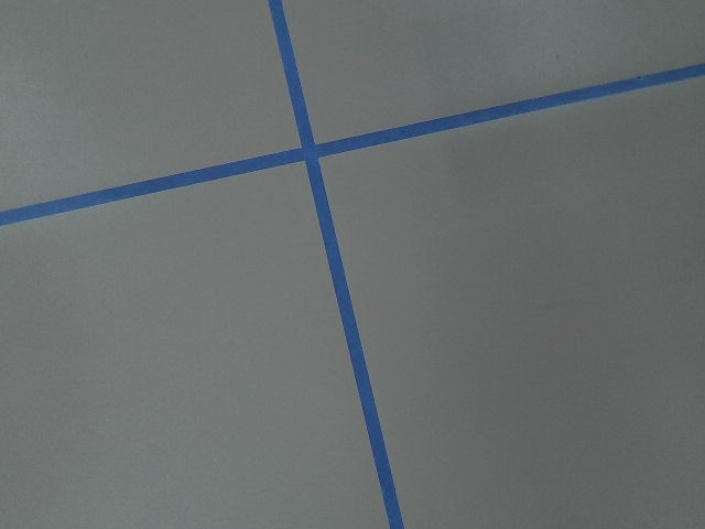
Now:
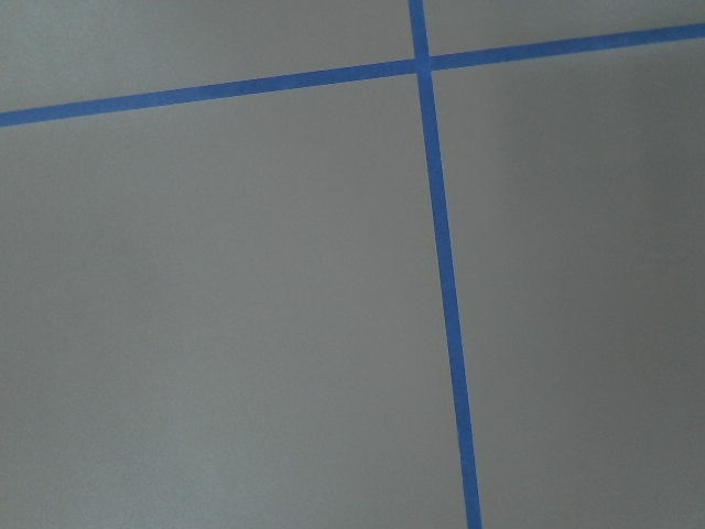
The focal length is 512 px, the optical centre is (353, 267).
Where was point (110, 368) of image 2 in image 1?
[30, 477]
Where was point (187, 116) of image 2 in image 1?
[89, 219]
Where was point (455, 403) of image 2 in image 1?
[376, 464]
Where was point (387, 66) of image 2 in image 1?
[276, 157]
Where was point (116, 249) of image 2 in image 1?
[27, 356]
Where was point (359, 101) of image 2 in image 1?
[254, 191]
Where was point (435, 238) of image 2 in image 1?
[339, 309]
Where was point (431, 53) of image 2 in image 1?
[316, 141]
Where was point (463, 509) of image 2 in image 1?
out of view
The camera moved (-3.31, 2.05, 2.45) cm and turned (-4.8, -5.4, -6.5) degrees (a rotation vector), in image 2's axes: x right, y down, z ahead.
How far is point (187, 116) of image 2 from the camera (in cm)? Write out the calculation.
Same point in image 1: (89, 219)
Lens distortion: small
Corrected for the turn = (89, 219) rotated by (4.8, 5.4, 6.5) degrees = (153, 152)
Parallax in y = 152 - 116 = 36 px
Pixels from centre = 152 - 267 = -115 px
Depth = (focal length · move down - pixels from centre · move ahead) / parallax = (512 · 2.05 - (-115) · 2.45) / 36 = (1049.6 - (-281.75)) / 36 = 1331.35 / 36 = 37.0 cm
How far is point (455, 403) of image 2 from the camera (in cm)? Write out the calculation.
Same point in image 1: (376, 464)
Lens distortion: small
Corrected for the turn = (376, 464) rotated by (4.8, 5.4, 6.5) degrees = (404, 421)
Parallax in x = 404 - 455 = -51 px
Pixels from centre = 404 - 353 = 51 px
Depth = (focal length · move right - pixels from centre · move ahead) / parallax = (512 · (-3.31) - 51 · 2.45) / (-51) = (-1694.72 - 124.95) / (-51) = -1819.67 / (-51) = 35.7 cm
